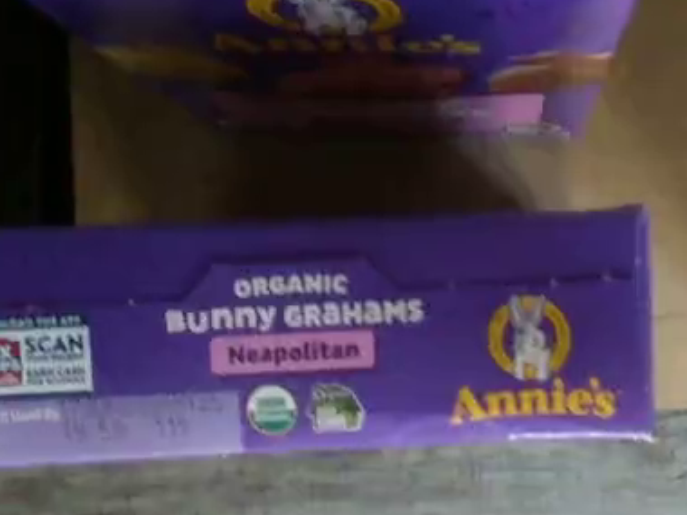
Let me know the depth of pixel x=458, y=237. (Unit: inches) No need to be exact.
about 8 inches
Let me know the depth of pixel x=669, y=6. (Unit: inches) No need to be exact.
about 16 inches
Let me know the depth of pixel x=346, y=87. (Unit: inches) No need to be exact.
about 12 inches
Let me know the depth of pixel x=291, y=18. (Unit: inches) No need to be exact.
about 10 inches
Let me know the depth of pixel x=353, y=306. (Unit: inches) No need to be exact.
about 8 inches
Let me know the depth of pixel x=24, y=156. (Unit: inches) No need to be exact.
about 15 inches
